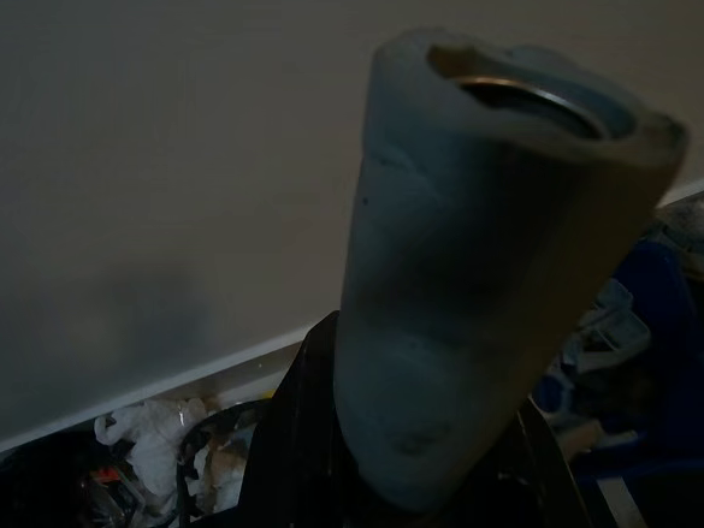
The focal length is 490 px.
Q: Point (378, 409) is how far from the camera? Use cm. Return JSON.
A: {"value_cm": 5.8}
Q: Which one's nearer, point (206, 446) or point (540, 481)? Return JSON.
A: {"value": "point (540, 481)"}
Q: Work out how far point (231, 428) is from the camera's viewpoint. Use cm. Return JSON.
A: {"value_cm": 61.7}
